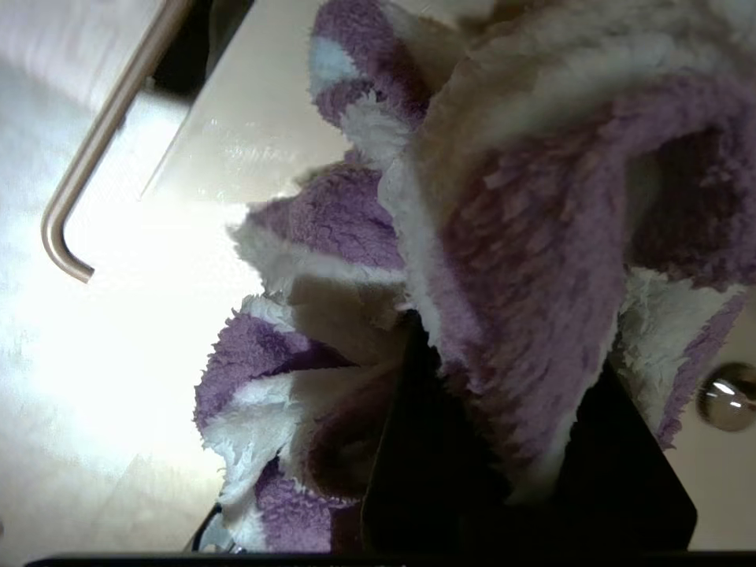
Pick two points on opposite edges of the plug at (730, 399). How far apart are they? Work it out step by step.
Real span ≈ 6.9 cm
Endpoints: (713, 427), (752, 365)
Span in pixels = √((752 - 713)² + (427 - 365)²) = 73 px
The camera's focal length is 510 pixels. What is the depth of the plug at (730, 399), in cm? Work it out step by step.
Depth = focal length × real span / span in pixels = 510 × 6.9 / 73 = 48.2 cm
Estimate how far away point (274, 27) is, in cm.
31.8
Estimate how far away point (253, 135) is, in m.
0.33
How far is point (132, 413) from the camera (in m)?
0.34
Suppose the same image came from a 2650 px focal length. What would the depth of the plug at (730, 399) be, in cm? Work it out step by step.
Depth = focal length × real span / span in pixels = 2650 × 6.9 / 73 = 250.5 cm
